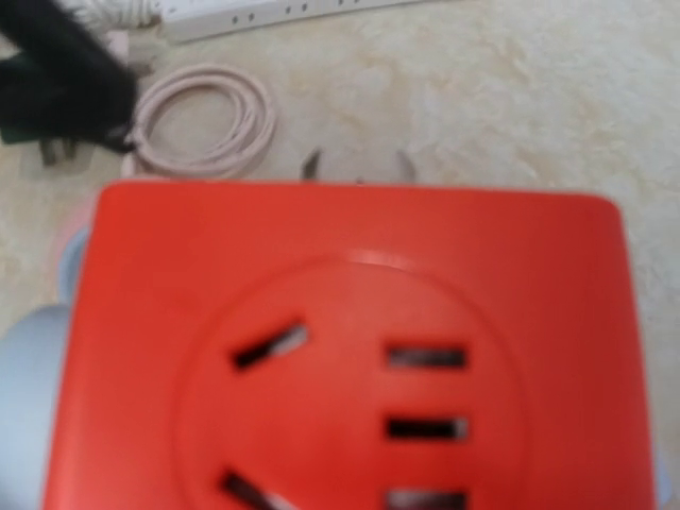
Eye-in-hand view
Where along the depth axis is the spot at <74, 129>, counting from the camera, in inches? 3.9 inches.
Find the depth of the spot at <172, 154>. In inches, please. 14.4 inches.
depth from camera for the spot at <17, 158>
In inches, please. 14.5 inches.
